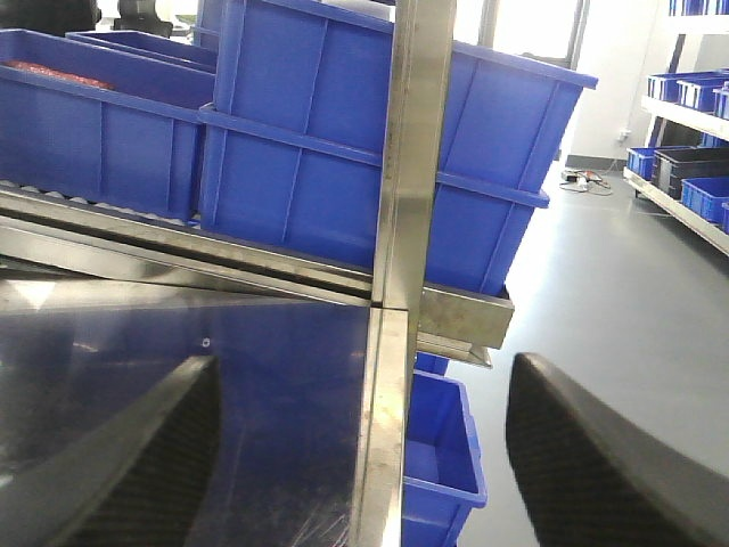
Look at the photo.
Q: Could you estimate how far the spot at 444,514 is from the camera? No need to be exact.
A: Roughly 106 cm
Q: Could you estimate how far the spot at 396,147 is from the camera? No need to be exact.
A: Roughly 66 cm
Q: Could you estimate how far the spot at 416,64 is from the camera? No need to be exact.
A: Roughly 62 cm
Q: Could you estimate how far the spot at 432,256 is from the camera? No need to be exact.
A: Roughly 81 cm
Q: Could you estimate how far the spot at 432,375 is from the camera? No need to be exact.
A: Roughly 131 cm
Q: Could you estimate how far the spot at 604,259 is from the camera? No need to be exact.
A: Roughly 331 cm
